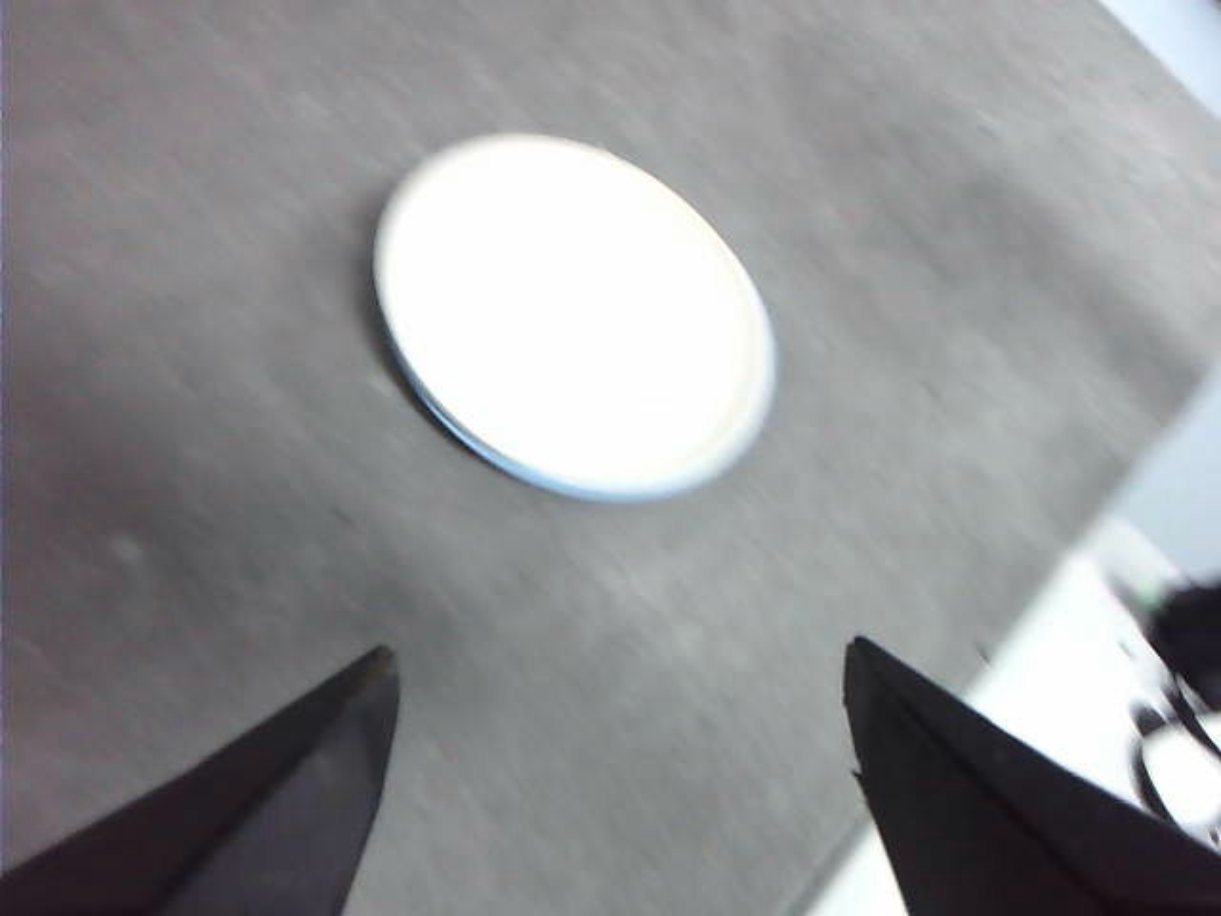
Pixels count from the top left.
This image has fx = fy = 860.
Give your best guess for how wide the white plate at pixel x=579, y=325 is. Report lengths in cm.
21.6cm
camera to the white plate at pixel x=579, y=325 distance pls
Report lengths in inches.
18.1in
